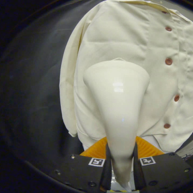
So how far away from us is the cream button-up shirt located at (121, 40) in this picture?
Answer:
About 0.108m.
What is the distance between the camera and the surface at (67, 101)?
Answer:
I'd say 0.185m.
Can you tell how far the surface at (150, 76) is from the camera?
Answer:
That's 0.117m.
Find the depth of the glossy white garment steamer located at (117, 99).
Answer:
Maybe 0.095m.
